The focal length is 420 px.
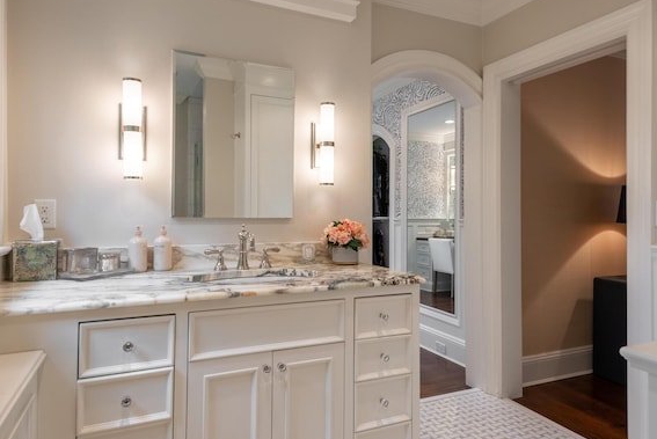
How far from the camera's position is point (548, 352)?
129 inches

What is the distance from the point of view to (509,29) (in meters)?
2.82

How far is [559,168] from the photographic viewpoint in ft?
10.9

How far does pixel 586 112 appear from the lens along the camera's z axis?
11.2ft

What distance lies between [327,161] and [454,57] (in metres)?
1.32

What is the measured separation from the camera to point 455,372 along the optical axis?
11.2 ft

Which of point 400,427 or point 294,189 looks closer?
point 400,427

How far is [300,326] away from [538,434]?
67.4 inches

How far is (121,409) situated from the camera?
139cm

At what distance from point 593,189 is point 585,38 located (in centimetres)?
151

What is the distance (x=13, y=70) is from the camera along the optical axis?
5.69ft

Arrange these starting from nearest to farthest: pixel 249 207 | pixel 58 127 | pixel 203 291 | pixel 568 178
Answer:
pixel 203 291, pixel 58 127, pixel 249 207, pixel 568 178

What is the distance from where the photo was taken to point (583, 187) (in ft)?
11.1

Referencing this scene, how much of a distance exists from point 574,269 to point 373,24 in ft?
7.87

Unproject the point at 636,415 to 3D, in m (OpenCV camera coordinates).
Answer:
(1.47, 0.93, 2.09)

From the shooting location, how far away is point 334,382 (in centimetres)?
173

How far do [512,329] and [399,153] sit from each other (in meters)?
2.26

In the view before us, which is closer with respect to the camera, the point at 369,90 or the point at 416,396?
the point at 416,396

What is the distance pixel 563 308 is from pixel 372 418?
7.35 ft

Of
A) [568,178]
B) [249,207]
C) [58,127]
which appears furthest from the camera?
[568,178]

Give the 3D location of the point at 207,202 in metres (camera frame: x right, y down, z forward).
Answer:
(-0.60, -0.09, 2.08)

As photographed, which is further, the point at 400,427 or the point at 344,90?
the point at 344,90

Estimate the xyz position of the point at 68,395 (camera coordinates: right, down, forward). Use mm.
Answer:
(-811, 550, 1310)
